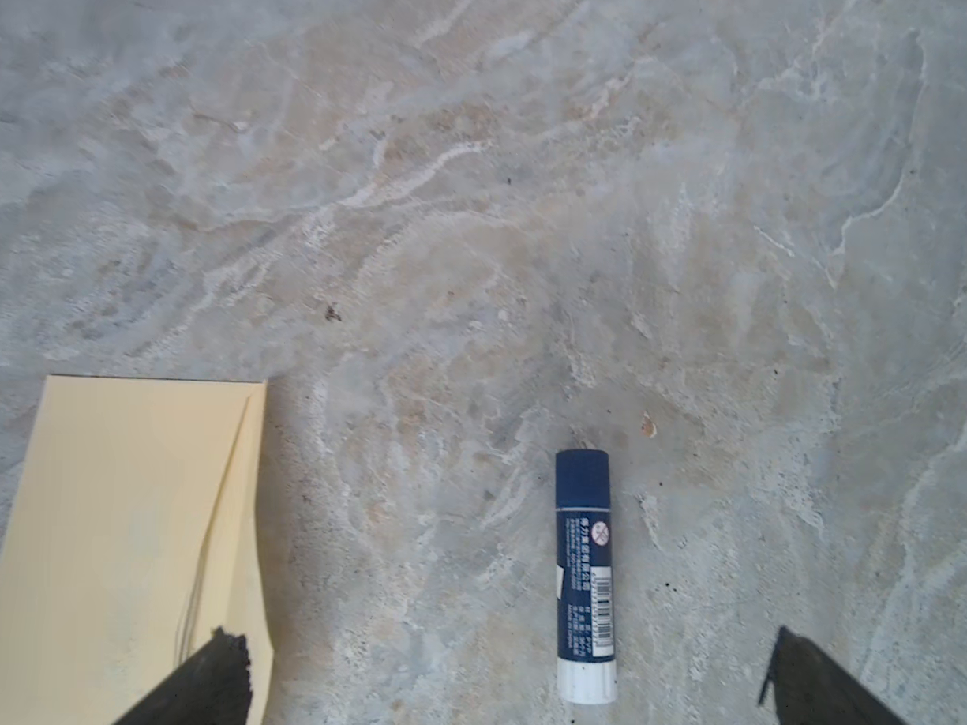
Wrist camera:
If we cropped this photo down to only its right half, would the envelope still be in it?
no

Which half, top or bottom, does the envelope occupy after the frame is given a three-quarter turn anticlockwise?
top

